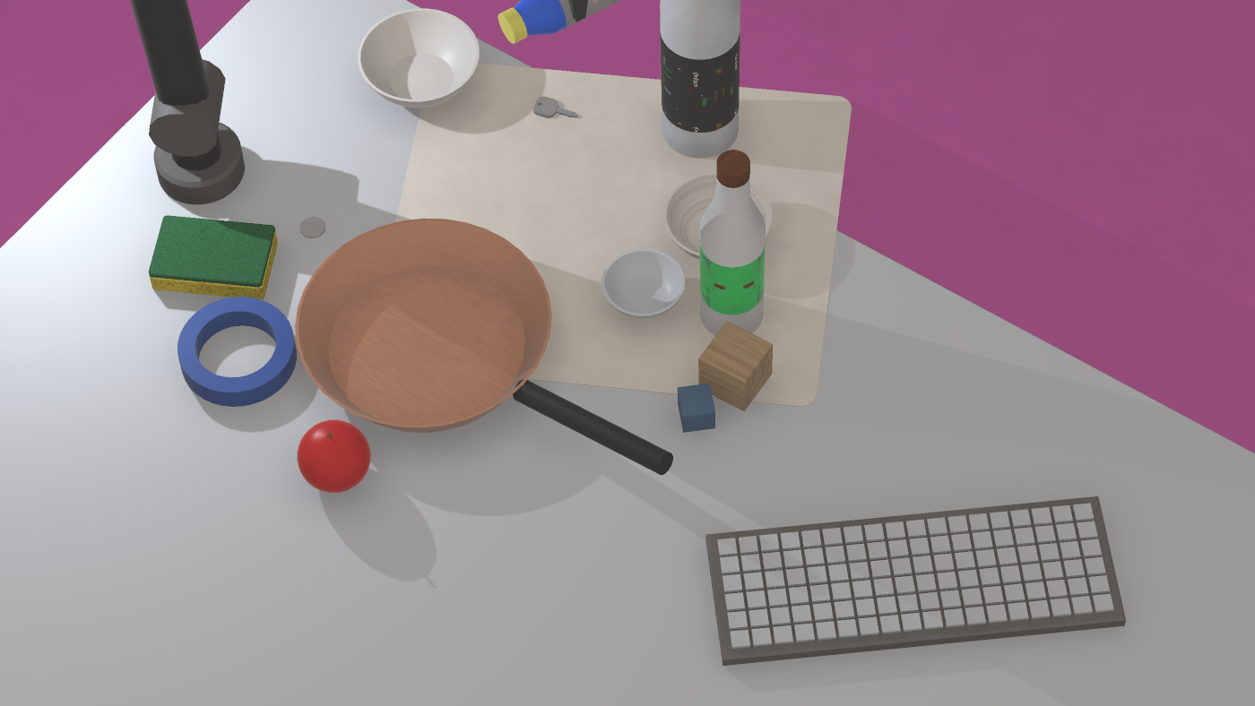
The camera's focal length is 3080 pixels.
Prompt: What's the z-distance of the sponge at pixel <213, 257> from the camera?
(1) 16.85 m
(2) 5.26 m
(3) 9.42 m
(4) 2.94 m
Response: (4) 2.94 m

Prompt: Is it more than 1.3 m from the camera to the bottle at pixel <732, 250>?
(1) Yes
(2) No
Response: (1) Yes

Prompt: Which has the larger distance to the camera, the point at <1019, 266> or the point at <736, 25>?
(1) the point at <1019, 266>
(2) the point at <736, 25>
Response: (1) the point at <1019, 266>

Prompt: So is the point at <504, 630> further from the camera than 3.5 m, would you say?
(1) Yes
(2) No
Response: (2) No

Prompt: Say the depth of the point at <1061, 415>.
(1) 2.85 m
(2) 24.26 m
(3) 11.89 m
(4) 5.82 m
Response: (1) 2.85 m

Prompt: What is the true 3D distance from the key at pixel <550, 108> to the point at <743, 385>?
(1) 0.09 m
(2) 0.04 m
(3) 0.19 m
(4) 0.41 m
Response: (4) 0.41 m

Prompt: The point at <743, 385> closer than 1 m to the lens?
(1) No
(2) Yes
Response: (1) No

